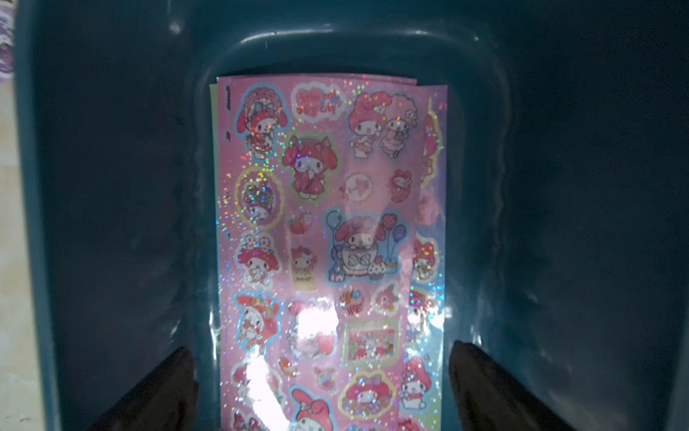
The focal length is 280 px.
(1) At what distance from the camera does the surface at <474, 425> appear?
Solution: approximately 0.095 meters
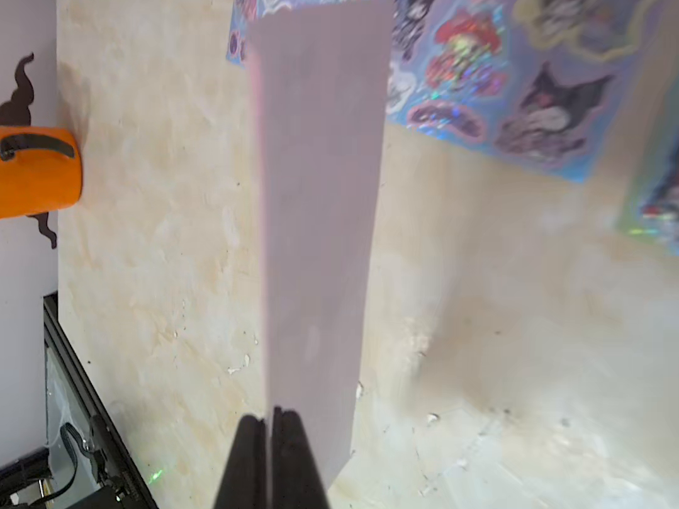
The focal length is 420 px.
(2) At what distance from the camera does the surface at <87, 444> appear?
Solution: approximately 0.480 meters
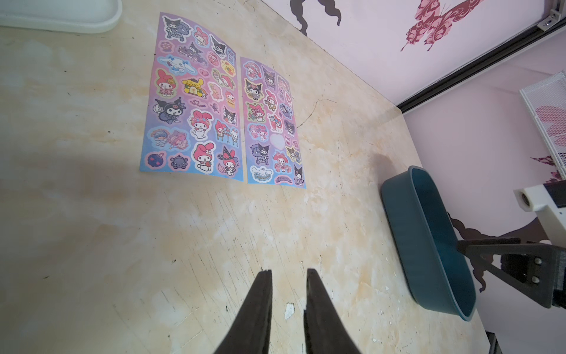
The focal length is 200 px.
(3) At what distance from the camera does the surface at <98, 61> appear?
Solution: approximately 0.154 meters
